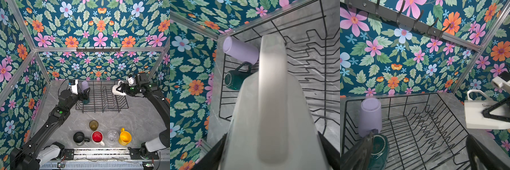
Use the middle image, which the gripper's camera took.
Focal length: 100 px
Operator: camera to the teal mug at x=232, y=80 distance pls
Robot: 364 millimeters.
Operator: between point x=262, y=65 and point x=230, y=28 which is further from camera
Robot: Point x=230, y=28.
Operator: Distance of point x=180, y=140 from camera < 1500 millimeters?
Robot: Yes.
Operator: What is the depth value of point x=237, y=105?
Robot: 81 millimeters.
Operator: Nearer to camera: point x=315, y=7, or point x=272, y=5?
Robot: Point x=315, y=7.
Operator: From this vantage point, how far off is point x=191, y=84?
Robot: 751 millimeters.
